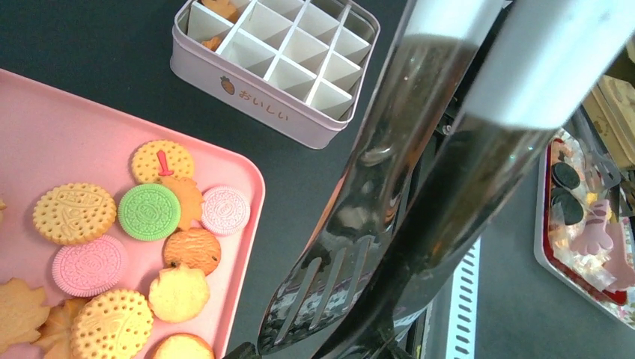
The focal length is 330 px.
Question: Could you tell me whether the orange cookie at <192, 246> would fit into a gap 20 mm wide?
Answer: no

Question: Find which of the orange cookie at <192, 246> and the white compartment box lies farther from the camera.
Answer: the white compartment box

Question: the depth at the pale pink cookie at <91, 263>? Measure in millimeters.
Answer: 225 mm

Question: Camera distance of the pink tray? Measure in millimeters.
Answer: 252 mm

